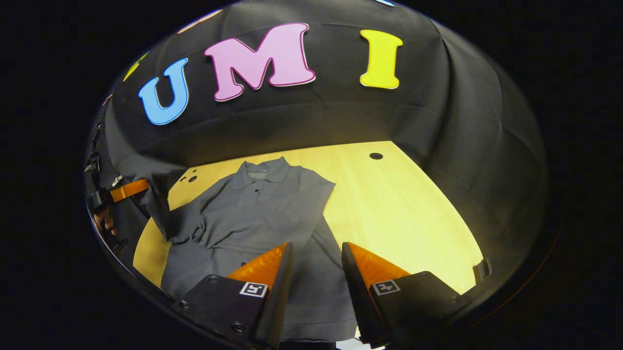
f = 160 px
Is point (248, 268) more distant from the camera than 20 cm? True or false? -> False
